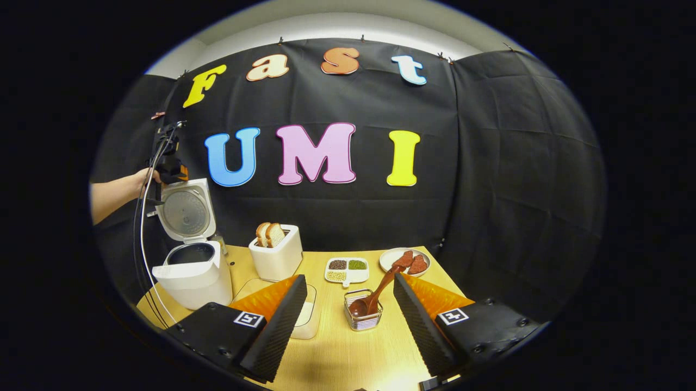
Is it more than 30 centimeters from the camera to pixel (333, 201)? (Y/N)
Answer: Y
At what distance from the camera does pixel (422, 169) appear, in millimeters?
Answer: I'd estimate 819 millimeters.
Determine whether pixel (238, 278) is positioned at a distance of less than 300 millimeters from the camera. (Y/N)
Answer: N
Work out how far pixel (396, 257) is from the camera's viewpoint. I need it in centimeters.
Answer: It's 66.1 centimeters away.
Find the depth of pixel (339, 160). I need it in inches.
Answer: 29.5 inches, roughly.
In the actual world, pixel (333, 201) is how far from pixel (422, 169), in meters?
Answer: Approximately 0.480 meters.
